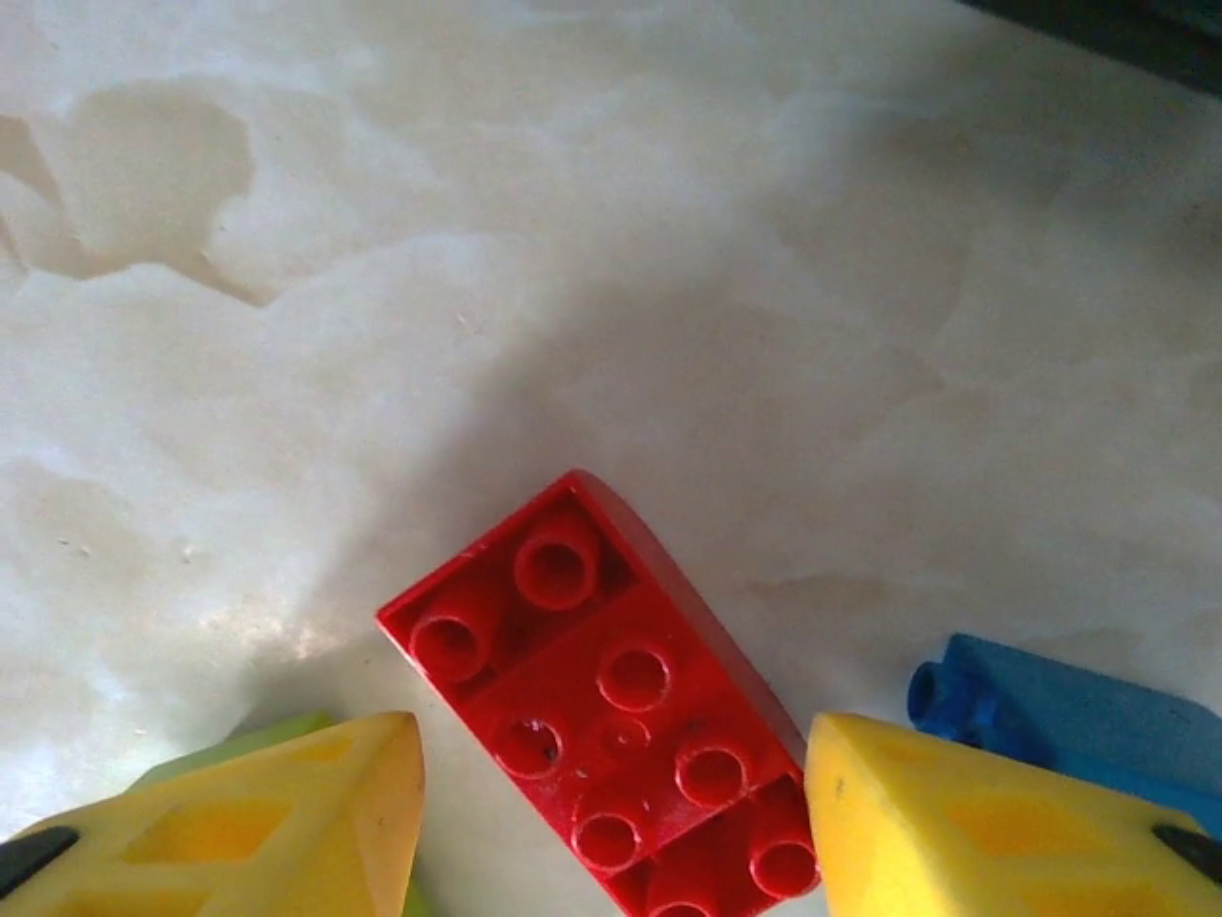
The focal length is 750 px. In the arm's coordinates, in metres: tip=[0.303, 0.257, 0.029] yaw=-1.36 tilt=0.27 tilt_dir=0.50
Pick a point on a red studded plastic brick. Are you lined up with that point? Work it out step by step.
Red studded plastic brick: at (611, 717)
Where the gripper would land: (617, 744)
Gap right in the picture ~ 0.000 m
Gap up in the picture ~ 0.003 m
Picture right, in the arm's axes = (cos(yaw), sin(yaw)) = (cos(-1.36), sin(-1.36)) = (0.209, -0.978)
Picture up, in the arm's axes = (-sin(yaw), cos(yaw)) = (0.978, 0.209)
Move = gap right * picture right + gap up * picture up = 0.000 * (0.209, -0.978) + 0.003 * (0.978, 0.209) = (0.003, 0.001) m
New position = tip + move = (0.303, 0.257) + (0.003, 0.001) = (0.306, 0.258) m
Distance to move = sqrt(0.003**2 + 0.001**2) = 0.003 m
Lined up (within 0.02 m)? 0.003 < 0.02, so yes
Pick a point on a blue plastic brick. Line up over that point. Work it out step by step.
Blue plastic brick: at (1070, 717)
Where the gripper would land: (617, 744)
Gap right in the picture ~ 0.057 m
Gap up in the picture ~ 0.003 m
Picture right, in the arm's axes = (cos(yaw), sin(yaw)) = (cos(-1.36), sin(-1.36)) = (0.209, -0.978)
Picture up, in the arm's axes = (-sin(yaw), cos(yaw)) = (0.978, 0.209)
Move = gap right * picture right + gap up * picture up = 0.057 * (0.209, -0.978) + 0.003 * (0.978, 0.209) = (0.015, -0.055) m
New position = tip + move = (0.303, 0.257) + (0.015, -0.055) = (0.318, 0.202) m
Distance to move = sqrt(0.015**2 + (-0.055)**2) = 0.057 m
Lined up before moving (within 0.02 m)? 0.057 >= 0.02, so no
